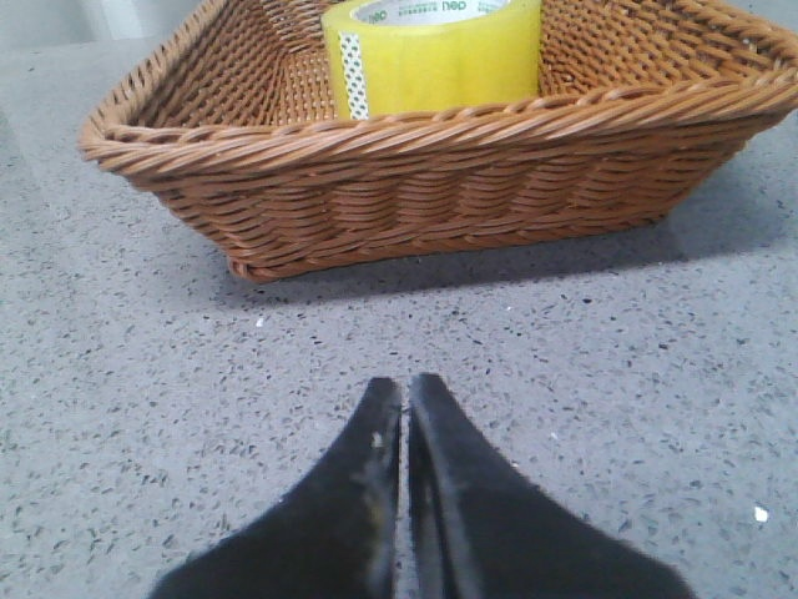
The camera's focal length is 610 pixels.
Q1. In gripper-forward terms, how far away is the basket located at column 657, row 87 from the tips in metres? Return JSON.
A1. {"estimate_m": 0.092}

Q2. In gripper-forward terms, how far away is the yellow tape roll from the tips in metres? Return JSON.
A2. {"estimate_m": 0.193}

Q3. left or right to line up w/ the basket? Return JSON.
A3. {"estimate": "right"}

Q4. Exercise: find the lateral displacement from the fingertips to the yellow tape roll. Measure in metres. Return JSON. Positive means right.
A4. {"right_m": 0.005}

